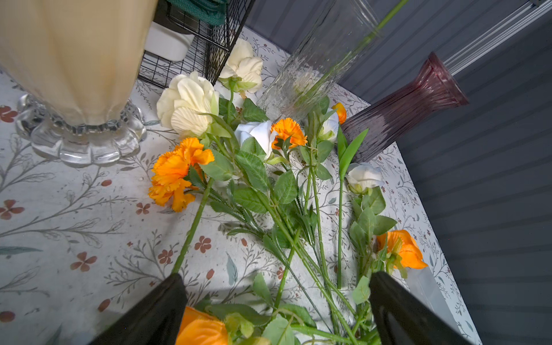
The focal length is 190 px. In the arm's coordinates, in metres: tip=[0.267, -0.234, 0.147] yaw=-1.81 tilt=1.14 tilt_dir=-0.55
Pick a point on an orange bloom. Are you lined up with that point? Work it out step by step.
Orange bloom: at (200, 329)
Going straight down, the gripper lands at: (201, 293)
Gap right in the picture ≈ -0.011 m
Gap up in the picture ≈ -0.021 m
Picture right, in the arm's axes = (cos(yaw), sin(yaw)) = (cos(-1.81), sin(-1.81)) = (-0.237, -0.972)
Picture up, in the arm's axes = (-sin(yaw), cos(yaw)) = (0.972, -0.237)
Move = gap right × picture right + gap up × picture up = -0.011 × (-0.237, -0.972) + (-0.021) × (0.972, -0.237) = (-0.018, 0.016) m
Target = tip + move = (0.267, -0.234) + (-0.018, 0.016) = (0.249, -0.218) m
Distance to move = √((-0.018)² + 0.016²) = 0.024 m
Lined up (within 0.02 m)? 0.024 ≥ 0.02, so no
